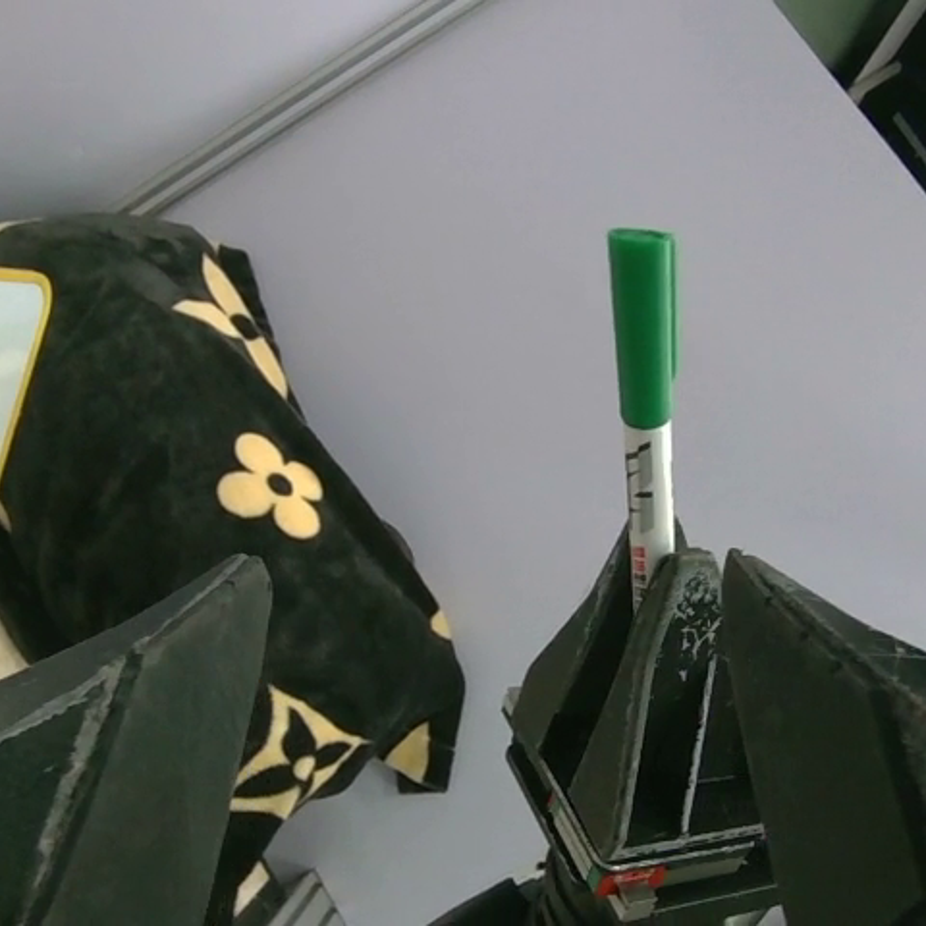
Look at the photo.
> Are the gripper fingertips closer than 4 cm to the green cap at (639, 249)?
nope
